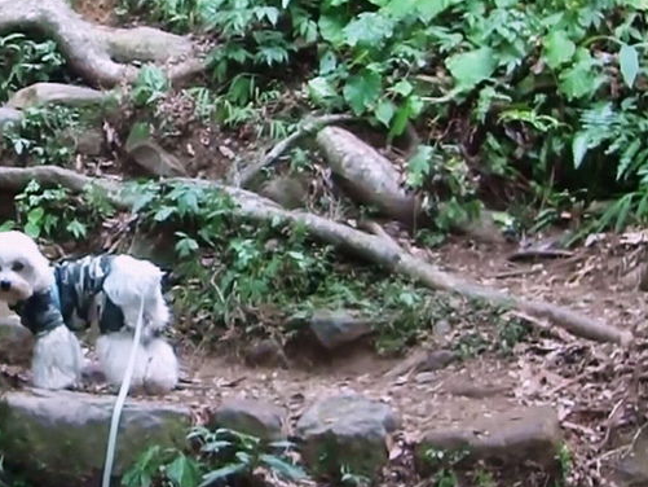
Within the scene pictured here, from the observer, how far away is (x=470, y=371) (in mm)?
5086

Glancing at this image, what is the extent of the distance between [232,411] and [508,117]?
2459 mm

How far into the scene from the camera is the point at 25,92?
7.00 m

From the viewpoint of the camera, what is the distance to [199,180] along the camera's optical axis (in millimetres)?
6235

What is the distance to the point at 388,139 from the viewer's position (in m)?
6.39

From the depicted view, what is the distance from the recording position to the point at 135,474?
4298 mm

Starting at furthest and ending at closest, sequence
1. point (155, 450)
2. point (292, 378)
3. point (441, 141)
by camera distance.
point (441, 141) > point (292, 378) > point (155, 450)

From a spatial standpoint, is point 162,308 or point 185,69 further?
point 185,69

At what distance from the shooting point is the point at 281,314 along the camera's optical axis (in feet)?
17.8

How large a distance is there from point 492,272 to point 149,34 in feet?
9.62

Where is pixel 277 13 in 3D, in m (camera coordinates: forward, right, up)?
(7.04, -0.28, 1.36)

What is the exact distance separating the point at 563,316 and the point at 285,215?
4.65 feet

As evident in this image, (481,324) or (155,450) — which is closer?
(155,450)

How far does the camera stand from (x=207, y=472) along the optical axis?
435 cm

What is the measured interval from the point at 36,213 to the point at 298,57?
6.22 feet

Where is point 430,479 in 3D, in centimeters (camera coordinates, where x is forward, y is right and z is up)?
(433, 37, -84)

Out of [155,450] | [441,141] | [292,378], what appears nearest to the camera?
[155,450]

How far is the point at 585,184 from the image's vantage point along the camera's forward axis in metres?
6.19

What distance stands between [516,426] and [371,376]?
912mm

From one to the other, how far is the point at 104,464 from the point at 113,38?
12.7 feet

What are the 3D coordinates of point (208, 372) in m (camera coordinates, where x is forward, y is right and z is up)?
(5.28, -0.51, -0.57)

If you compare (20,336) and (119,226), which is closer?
(20,336)

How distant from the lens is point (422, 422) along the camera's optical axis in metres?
4.59
